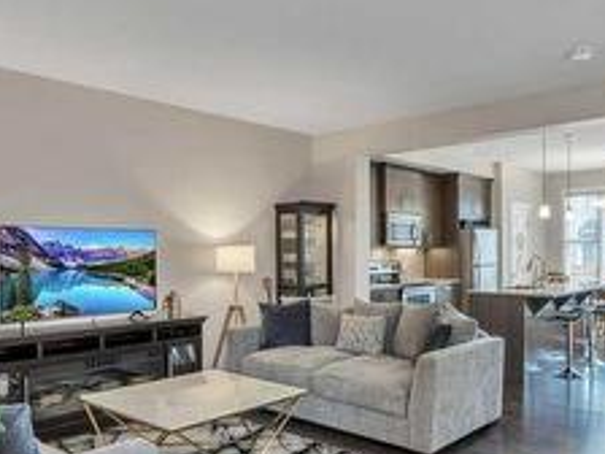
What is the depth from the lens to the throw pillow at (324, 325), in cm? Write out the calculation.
Edges: (325, 300), (325, 346)
True size across the line of sight ≈ 38.5 cm
Size in pixels = 346 - 300 = 46 px
Focal length ≈ 560 px
Depth = focal length × true size / size in pixels = 560 × 38.5 / 46 = 468.7 cm
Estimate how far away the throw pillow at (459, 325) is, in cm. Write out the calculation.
Edges: (451, 304), (451, 346)
True size across the line of sight ≈ 29.3 cm
Size in pixels = 346 - 304 = 42 px
Depth = focal length × true size / size in pixels = 560 × 29.3 / 42 = 390.7 cm
